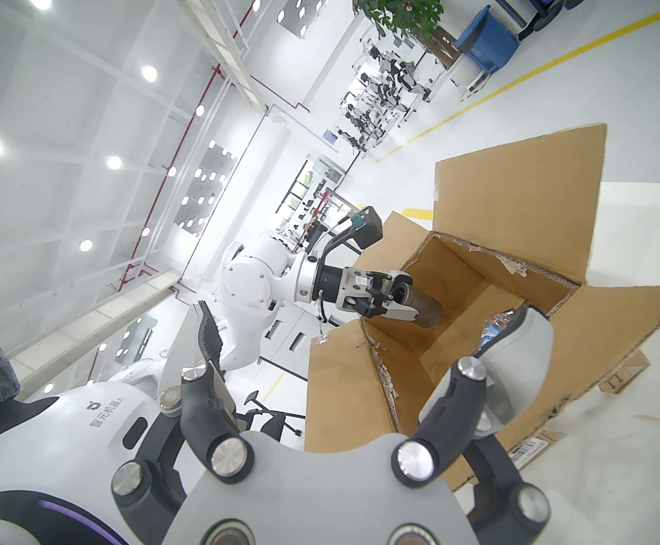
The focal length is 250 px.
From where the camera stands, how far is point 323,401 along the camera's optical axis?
1.211ft

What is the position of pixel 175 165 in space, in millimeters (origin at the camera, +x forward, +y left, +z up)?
(4918, 3023, 2151)

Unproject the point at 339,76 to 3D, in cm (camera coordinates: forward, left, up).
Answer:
(472.8, -25.5, 383.9)

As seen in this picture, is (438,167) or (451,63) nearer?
(438,167)

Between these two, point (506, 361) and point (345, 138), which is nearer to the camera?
point (506, 361)

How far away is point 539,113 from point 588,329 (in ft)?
7.321

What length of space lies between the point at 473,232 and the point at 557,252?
0.450 feet

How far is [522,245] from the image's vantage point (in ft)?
0.853

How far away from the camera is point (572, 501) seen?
0.234 m

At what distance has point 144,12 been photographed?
2838mm

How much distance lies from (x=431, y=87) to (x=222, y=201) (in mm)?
4678

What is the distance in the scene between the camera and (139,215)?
469.1 centimetres

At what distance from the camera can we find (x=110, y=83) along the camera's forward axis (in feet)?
9.777

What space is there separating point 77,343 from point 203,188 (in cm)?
365.4

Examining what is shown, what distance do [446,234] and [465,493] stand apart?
0.358 m

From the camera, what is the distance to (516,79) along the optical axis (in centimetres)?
206.7

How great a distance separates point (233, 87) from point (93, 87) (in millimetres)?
2783

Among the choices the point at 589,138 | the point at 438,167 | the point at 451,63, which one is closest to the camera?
the point at 589,138

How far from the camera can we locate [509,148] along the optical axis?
0.803 feet

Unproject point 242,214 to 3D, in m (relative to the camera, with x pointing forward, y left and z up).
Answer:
(5.778, 1.948, 1.327)

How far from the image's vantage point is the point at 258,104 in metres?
4.963

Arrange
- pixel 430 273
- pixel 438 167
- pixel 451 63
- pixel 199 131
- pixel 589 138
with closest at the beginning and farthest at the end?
1. pixel 589 138
2. pixel 438 167
3. pixel 430 273
4. pixel 451 63
5. pixel 199 131

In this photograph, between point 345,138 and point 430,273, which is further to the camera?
point 345,138
